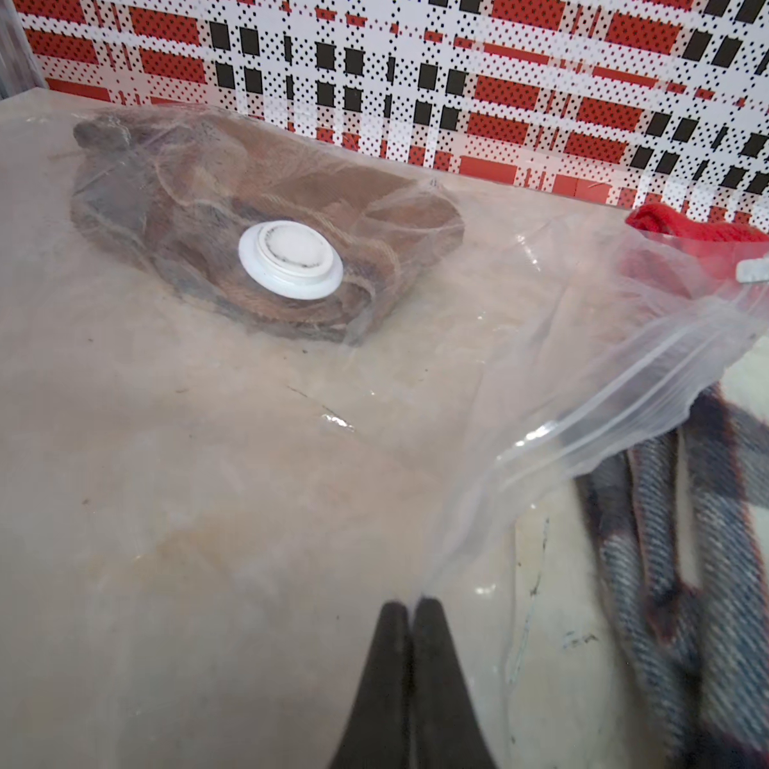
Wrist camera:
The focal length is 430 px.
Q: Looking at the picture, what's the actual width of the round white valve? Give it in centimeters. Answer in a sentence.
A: Measured across, the round white valve comes to 5.9cm.
